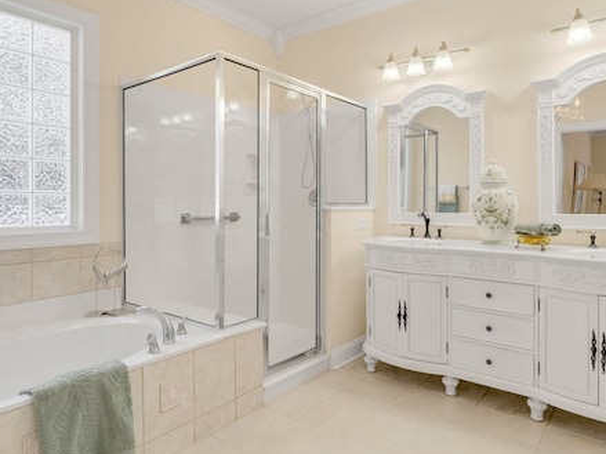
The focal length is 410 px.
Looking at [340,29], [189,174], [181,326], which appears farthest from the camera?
[340,29]

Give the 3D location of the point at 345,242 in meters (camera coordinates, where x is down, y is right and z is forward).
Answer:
(0.11, 0.34, 3.14)

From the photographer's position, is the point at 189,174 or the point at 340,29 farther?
the point at 340,29

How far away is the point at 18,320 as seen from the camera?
2.48 meters

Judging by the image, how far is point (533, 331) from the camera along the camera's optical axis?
7.21 ft

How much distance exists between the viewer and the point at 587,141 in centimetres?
241

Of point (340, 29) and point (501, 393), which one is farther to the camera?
point (340, 29)

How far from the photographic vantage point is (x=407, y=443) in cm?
205

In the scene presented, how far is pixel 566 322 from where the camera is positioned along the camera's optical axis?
2.08 m

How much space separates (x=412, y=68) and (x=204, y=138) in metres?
1.66

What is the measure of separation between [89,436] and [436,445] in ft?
5.12

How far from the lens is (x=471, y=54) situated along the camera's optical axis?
2.86 meters

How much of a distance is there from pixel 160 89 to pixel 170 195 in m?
0.72

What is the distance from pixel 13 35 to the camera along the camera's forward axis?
252 cm

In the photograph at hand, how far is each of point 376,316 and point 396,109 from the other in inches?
64.0

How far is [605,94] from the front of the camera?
233 centimetres

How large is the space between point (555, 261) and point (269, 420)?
5.82 feet

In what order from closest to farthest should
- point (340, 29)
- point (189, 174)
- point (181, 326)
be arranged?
point (181, 326) < point (189, 174) < point (340, 29)

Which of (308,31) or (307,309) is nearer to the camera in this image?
(307,309)

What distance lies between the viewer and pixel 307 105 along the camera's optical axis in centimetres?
295

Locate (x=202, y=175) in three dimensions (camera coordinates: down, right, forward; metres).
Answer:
(-0.32, -0.62, 2.63)

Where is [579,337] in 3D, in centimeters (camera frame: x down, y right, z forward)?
(57, 142, 203)

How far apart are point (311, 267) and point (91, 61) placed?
6.59 feet
